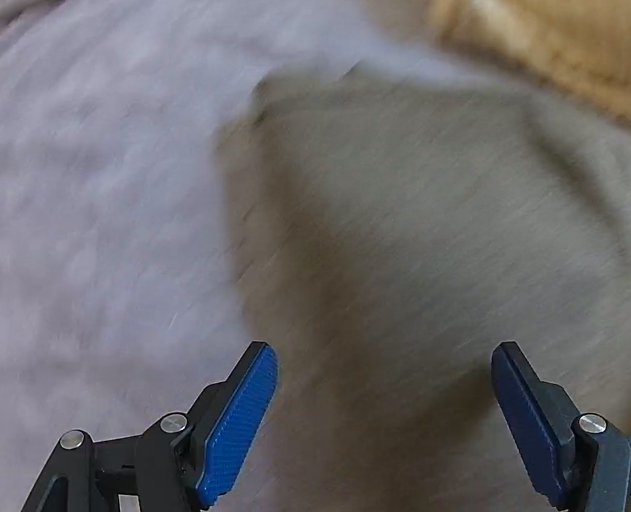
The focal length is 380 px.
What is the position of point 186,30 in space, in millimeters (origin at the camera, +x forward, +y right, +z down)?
(240, -105, -167)

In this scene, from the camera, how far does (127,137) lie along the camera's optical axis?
192 millimetres

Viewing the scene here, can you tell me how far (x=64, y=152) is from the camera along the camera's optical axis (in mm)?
189

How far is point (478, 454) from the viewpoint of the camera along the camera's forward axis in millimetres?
113

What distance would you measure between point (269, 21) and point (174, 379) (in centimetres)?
24.5

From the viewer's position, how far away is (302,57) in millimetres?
223

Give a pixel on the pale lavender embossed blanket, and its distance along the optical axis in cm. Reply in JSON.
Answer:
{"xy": [61, 173], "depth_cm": 18.3}

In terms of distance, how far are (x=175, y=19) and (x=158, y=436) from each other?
29.7 centimetres

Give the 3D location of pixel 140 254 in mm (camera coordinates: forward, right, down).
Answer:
(165, -82, 0)

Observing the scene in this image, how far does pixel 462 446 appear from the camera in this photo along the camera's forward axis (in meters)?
0.12

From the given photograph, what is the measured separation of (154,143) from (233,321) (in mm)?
110

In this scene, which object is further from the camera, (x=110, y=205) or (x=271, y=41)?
(x=271, y=41)

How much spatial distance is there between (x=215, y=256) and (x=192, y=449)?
103 mm

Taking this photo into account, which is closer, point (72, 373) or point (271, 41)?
point (72, 373)

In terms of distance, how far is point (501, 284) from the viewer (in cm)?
13.7

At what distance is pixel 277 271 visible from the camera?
159 millimetres

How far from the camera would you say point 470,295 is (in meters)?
0.14

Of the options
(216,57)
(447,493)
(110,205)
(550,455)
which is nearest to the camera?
(550,455)

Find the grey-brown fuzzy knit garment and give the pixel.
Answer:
[441,229]
